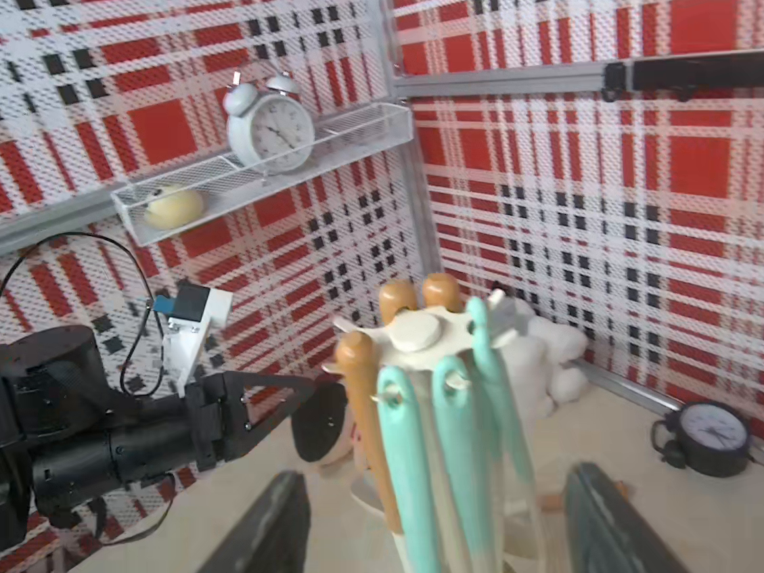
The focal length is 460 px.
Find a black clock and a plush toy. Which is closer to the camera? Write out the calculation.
Black clock: at (709, 442), depth ≈ 57.5 cm
Plush toy: at (547, 382), depth ≈ 68.5 cm
Depths: 57.5 < 68.5
Closer to the camera: black clock
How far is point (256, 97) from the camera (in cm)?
62.7
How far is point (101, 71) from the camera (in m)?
0.580
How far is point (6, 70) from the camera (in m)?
0.526
